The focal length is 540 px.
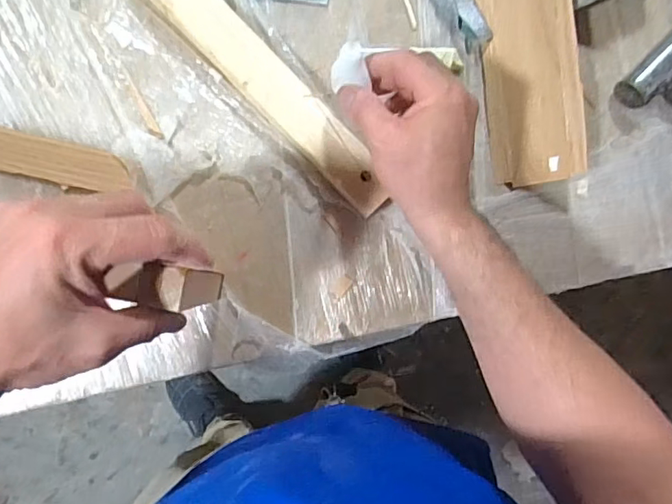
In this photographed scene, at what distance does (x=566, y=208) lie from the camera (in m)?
0.512

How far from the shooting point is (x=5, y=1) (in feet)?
1.548

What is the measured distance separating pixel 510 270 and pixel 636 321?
1226 mm

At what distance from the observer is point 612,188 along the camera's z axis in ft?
1.702

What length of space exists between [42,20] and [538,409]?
51.3 centimetres

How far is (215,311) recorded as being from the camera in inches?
18.83

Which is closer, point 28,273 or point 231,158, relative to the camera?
point 28,273

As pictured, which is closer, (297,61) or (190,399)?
(297,61)

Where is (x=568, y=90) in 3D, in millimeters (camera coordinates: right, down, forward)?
(201, -139, 485)

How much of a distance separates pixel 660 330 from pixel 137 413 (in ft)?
4.308

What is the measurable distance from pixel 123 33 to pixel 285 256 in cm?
24.2

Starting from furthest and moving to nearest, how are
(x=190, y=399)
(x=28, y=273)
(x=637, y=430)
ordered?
1. (x=190, y=399)
2. (x=637, y=430)
3. (x=28, y=273)

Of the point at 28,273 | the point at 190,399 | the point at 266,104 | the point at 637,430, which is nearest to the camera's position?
the point at 28,273

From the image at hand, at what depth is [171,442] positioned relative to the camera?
4.053ft

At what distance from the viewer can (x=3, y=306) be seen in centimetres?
24.1

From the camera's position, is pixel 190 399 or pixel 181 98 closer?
pixel 181 98

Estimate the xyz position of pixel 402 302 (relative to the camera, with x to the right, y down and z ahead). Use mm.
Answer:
(61, 48, 495)

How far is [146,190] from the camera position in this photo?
1.539ft

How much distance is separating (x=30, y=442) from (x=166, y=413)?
1.086 feet

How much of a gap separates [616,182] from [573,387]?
0.849ft

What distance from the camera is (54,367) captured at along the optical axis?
0.255 metres

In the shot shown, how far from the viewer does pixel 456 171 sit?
0.382 m

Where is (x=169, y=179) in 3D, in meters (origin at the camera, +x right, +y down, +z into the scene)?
(-0.147, -0.063, 0.473)
